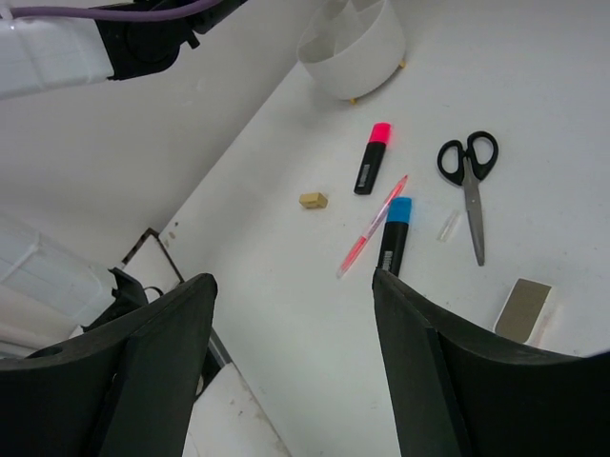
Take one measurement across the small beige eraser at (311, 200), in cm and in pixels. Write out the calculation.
Physical size ≈ 3.7 cm
Edges: (299, 200), (327, 200)
Apparent size = 327 - 299 = 28 px
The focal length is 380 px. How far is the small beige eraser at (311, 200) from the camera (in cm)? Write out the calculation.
Depth = focal length · physical size / apparent size = 380 · 3.7 / 28 = 50.2 cm
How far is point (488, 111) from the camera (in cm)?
42.8
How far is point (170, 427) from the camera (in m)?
0.10
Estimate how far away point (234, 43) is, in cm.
71.2
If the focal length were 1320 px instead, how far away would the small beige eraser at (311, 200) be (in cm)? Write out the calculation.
Depth = focal length · physical size / apparent size = 1320 · 3.7 / 28 = 174.4 cm
